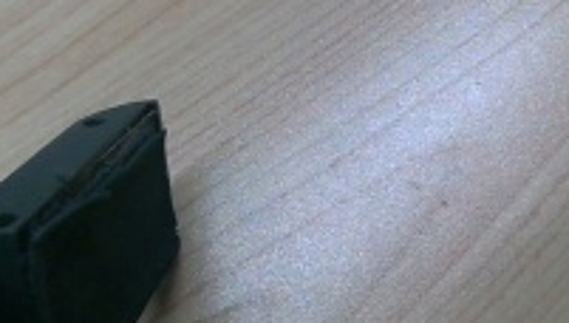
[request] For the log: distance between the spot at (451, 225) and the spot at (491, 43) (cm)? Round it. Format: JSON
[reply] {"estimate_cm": 4}
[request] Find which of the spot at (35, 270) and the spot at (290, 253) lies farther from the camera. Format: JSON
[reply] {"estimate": "spot at (290, 253)"}
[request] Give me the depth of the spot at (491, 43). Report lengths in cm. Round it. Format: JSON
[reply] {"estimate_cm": 11}
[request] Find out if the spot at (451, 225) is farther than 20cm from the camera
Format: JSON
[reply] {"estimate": false}
